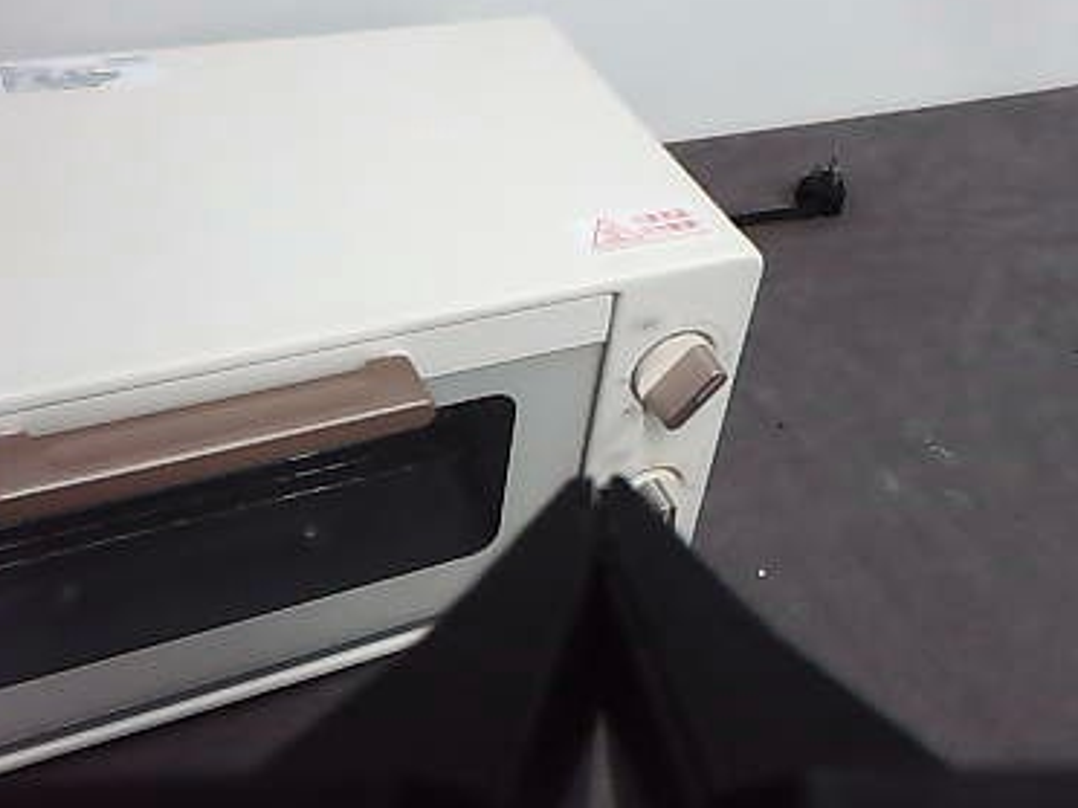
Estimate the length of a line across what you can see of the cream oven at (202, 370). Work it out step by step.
Real span ≈ 26.1 cm
Opposite edges: (166, 50), (240, 695)
Apparent span = √((240 − 166)² + (695 − 50)²) = 649 px
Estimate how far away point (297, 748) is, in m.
0.084
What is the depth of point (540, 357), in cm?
47.6
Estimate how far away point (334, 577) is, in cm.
50.8
